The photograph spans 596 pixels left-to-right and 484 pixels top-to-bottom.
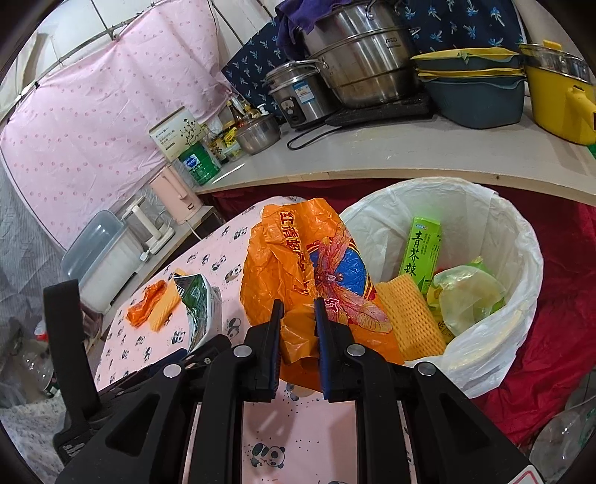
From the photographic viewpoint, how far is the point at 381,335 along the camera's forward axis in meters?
0.119

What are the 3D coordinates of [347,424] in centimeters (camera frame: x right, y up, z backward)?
(3.5, -12.9, -13.3)

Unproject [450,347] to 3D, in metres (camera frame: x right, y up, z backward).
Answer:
(0.103, -0.066, -0.123)

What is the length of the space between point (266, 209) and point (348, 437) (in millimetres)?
182

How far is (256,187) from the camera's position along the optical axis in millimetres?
636

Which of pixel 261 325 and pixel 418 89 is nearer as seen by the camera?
pixel 261 325

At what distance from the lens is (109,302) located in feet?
2.326

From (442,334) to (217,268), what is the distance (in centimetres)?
37.2

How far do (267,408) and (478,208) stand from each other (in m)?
0.316

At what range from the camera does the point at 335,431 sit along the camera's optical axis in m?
0.131

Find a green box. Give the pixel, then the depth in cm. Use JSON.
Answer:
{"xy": [422, 249], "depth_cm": 29.1}

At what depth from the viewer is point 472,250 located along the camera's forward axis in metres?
0.259

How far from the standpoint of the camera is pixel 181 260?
531mm

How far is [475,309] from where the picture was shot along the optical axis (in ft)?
0.604

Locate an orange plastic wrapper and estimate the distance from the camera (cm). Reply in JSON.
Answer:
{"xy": [313, 268], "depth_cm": 13.8}

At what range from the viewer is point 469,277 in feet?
0.599

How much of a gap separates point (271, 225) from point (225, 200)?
882mm

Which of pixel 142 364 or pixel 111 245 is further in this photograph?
pixel 111 245

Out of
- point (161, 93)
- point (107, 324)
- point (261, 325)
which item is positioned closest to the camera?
point (261, 325)

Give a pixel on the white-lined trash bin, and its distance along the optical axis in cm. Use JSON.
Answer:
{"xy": [484, 223], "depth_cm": 21.4}

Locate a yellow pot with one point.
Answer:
(558,96)
